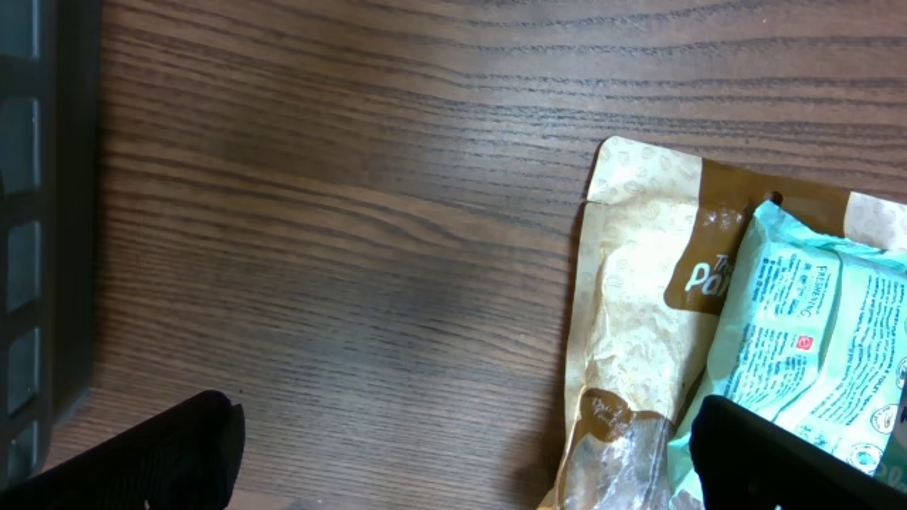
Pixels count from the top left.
**In which horizontal direction in the image should the gripper be moved to line up with the teal pack located at [808, 353]?**
right

**Say the gripper slides left. Does it end up farther from the tan snack bag located at [672, 204]? Write 1 for yes and 0 for no.**
1

**The tan snack bag located at [672, 204] remains still. In the picture, must the teal pack located at [808, 353] travel down or up to get to it?**
up

**Can you tell me whether moving the gripper 200 millimetres forward would leave its fingertips short of the tan snack bag located at [672, 204]? Write 1 for yes and 0 for no.**
0

